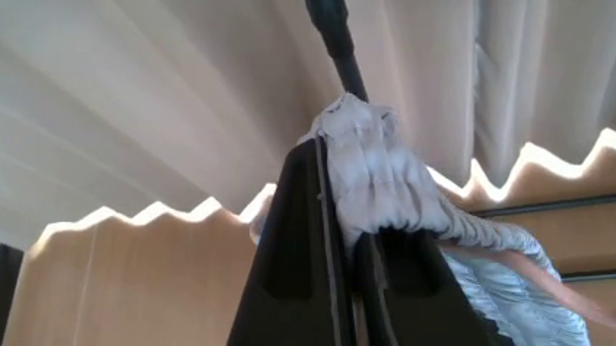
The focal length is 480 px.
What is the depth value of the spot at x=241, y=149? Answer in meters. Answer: Estimated at 1.07 m.
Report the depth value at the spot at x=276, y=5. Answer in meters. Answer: Approximately 0.73 m.
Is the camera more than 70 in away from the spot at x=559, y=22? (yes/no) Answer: No.
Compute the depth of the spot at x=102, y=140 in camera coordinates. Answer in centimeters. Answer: Around 99 cm.
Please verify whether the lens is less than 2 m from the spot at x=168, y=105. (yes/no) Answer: Yes.
